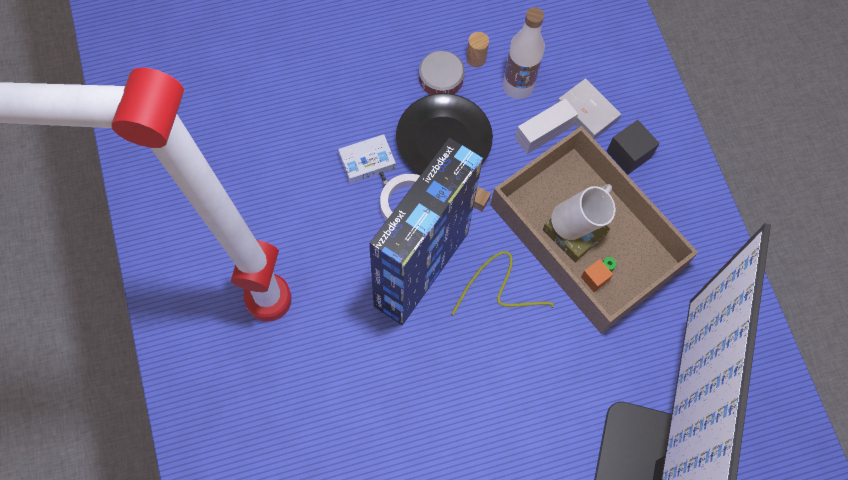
How far apart, point to point, are the box at [367, 158] and the cylinder at [477, 49]? Answer: 0.9 feet
How far apart, point to point, are the cube at [481, 199] and the surface at [744, 337]? Answer: 2.0 feet
How far apart, point to point, are the surface at [615, 174] and the surface at [486, 296]? Answer: 1.0 feet
How far apart, point to point, are the surface at [535, 216] and the surface at [456, 137]? Answer: 0.7 feet
How far apart, point to point, are the surface at [288, 127] and the surface at [543, 402]? Answer: 2.2 feet
